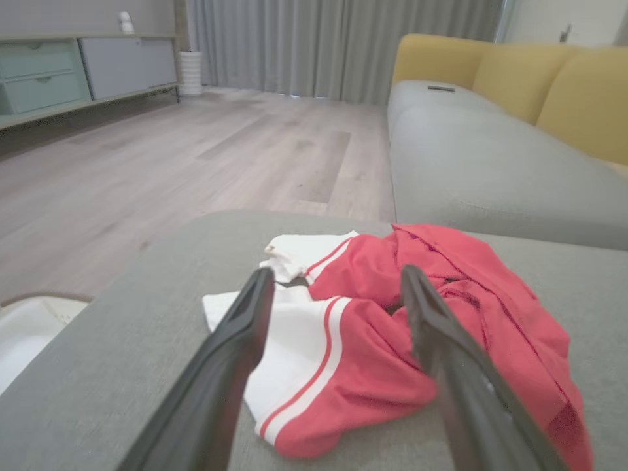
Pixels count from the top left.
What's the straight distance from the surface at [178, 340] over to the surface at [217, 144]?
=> Roughly 1.795 meters
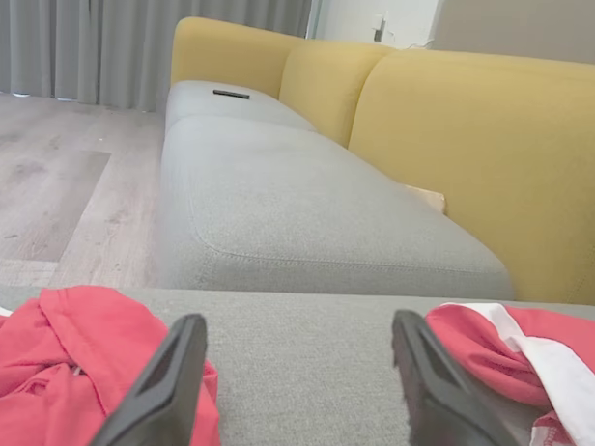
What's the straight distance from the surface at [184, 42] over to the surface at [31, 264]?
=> Roughly 1.949 meters
